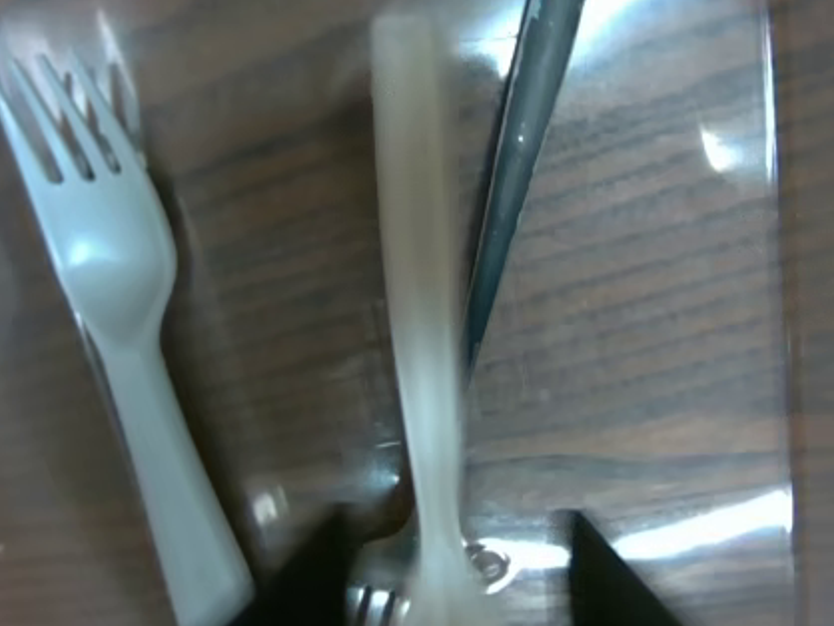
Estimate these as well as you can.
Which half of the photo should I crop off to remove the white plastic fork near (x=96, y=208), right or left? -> left
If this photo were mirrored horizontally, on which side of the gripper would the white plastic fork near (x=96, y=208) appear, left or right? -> right
